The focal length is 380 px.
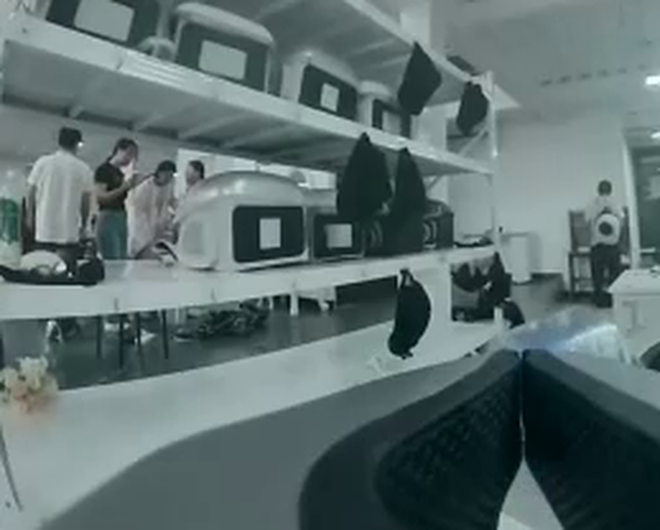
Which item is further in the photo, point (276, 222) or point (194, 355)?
point (194, 355)

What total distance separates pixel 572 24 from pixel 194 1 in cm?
284.9

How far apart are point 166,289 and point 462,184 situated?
16.505 ft

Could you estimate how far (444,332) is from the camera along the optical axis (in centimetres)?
205.4

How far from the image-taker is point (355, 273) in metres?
1.170

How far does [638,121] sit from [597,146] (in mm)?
700

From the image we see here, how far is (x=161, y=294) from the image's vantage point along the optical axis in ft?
2.683

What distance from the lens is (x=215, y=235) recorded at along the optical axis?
3.359ft

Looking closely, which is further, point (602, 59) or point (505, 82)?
point (505, 82)

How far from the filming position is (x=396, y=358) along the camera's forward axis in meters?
1.445

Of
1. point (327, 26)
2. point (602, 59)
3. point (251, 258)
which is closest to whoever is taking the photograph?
point (251, 258)

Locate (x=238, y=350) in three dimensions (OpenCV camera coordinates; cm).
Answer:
(-64.4, 59.0, 293.7)

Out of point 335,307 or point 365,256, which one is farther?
point 335,307

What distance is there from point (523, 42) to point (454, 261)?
2.537 metres

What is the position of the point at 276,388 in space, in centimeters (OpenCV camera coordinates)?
(-18.4, 39.9, 136.1)

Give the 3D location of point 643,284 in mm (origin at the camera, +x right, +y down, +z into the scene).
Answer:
(1685, 202, 1688)

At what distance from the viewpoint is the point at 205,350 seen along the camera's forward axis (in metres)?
2.926

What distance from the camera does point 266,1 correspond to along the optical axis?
3.694 ft

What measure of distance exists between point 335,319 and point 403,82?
2.745 m

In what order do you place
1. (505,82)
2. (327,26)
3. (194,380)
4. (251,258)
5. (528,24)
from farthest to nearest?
(505,82) > (528,24) > (194,380) > (327,26) > (251,258)

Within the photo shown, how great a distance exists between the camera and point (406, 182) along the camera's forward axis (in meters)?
1.249

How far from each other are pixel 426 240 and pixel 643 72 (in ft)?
11.661

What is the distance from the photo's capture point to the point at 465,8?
2393mm
